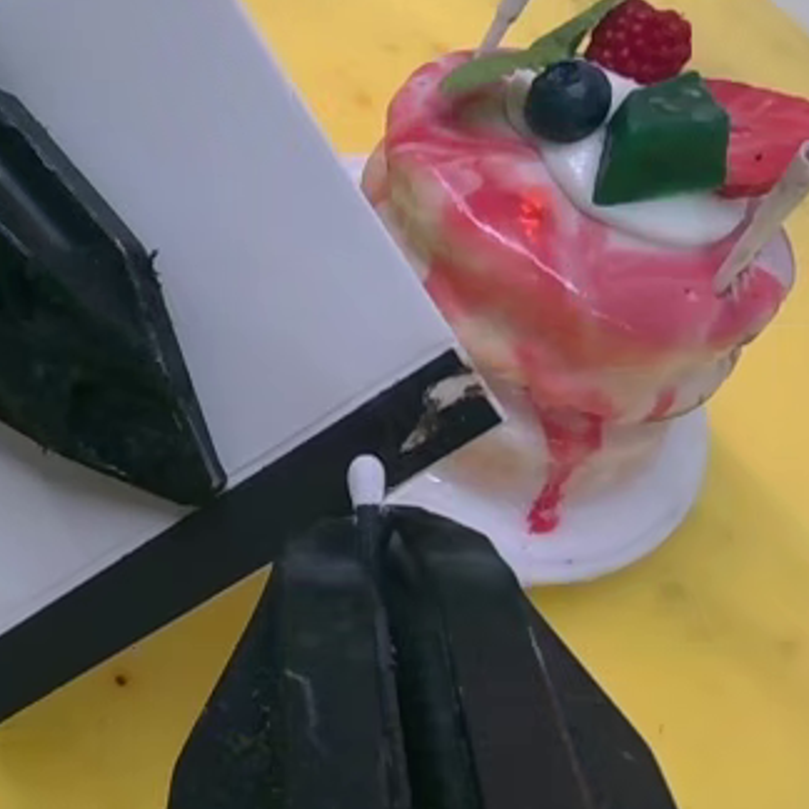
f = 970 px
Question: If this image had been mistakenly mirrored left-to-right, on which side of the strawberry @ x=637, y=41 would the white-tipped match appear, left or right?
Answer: right

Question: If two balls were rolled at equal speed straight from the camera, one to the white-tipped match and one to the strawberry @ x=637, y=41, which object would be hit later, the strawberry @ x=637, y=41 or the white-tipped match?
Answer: the strawberry

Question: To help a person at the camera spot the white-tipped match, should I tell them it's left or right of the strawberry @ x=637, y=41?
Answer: left

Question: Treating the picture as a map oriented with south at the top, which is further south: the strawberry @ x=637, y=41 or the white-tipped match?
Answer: the strawberry

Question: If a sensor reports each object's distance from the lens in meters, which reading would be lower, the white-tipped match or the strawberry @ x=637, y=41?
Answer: the white-tipped match

